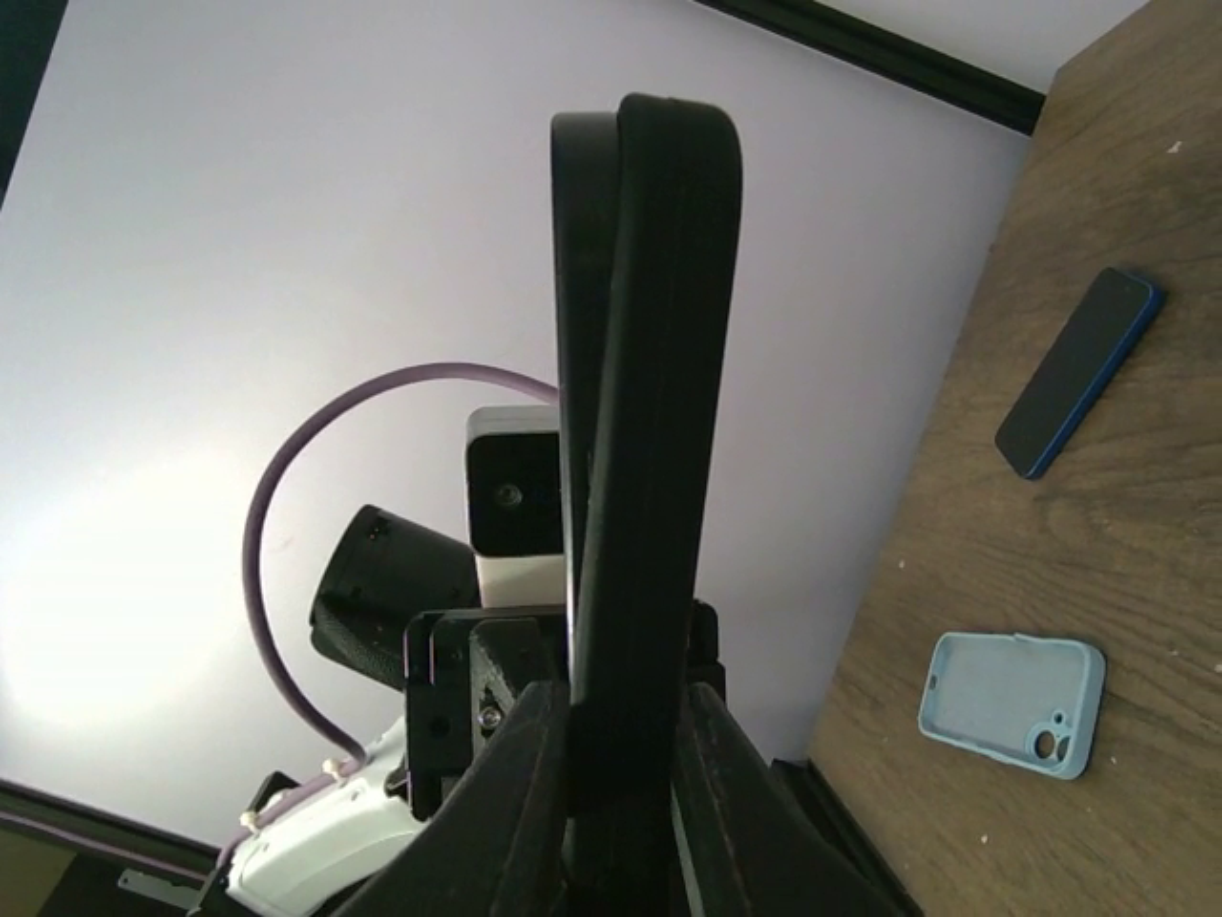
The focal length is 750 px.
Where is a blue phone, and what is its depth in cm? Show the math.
Position in the image: (1077, 367)
Edge pixels: (1010, 465), (1141, 274)
Size in the image = √((1141 - 1010)² + (465 - 274)²) = 232 px
True size ≈ 14.8 cm
Distance from the camera = focal length · true size / size in the image = 750 · 14.8 / 232 = 47.8 cm
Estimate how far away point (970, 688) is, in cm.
50.5
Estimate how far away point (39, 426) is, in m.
0.746
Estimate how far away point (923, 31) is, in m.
0.728
